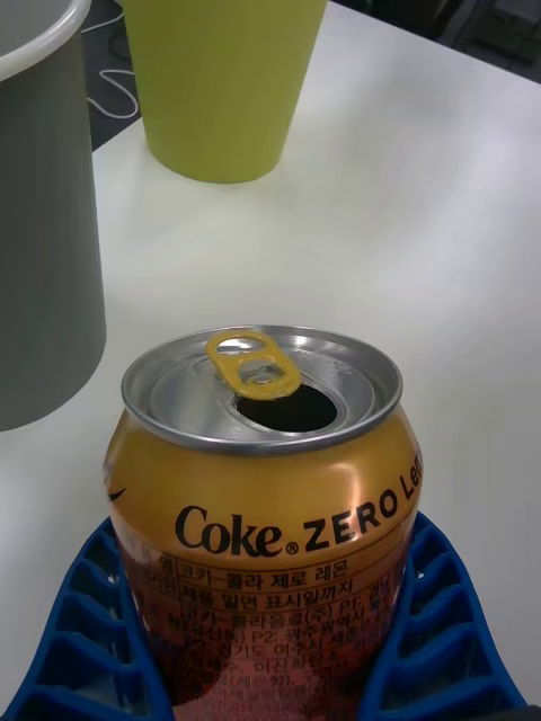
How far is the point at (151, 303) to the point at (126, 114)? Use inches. Roughly 12.7 in.
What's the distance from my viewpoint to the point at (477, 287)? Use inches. The camera is 18.4 in from the point at (477, 287).
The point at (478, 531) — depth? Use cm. Close to 32.9 cm.
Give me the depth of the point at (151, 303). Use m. The camera is 0.388 m from the point at (151, 303).
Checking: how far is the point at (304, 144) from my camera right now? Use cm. Around 55.4 cm.
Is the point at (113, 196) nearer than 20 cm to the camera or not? no
